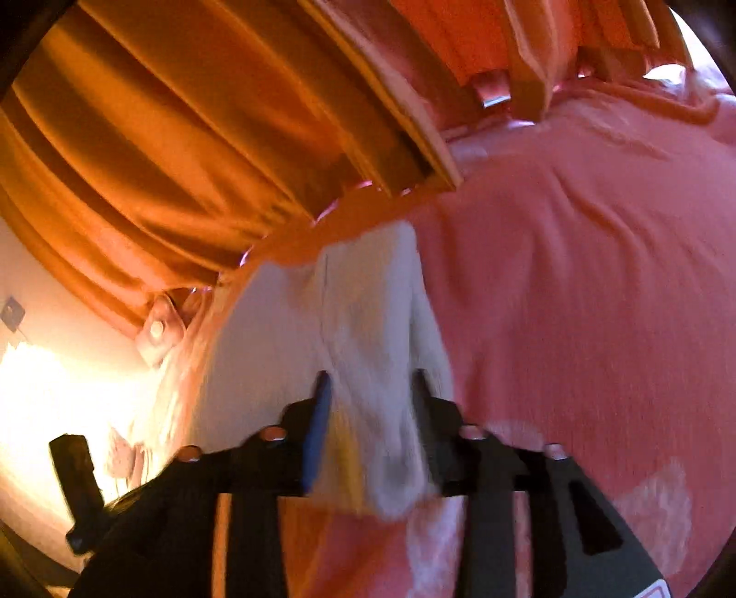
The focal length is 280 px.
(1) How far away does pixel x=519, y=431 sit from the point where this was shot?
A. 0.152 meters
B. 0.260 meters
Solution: A. 0.152 meters
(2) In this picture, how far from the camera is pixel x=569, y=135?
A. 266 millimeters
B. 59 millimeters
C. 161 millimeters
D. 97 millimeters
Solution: A. 266 millimeters
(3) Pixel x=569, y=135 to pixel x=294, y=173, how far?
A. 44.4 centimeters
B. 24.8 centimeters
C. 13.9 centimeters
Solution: A. 44.4 centimeters
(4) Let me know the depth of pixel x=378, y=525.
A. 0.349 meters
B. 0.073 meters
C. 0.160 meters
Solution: C. 0.160 meters
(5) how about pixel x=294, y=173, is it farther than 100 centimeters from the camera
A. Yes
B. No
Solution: B. No
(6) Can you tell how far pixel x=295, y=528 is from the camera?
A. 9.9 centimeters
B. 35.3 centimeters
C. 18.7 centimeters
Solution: C. 18.7 centimeters
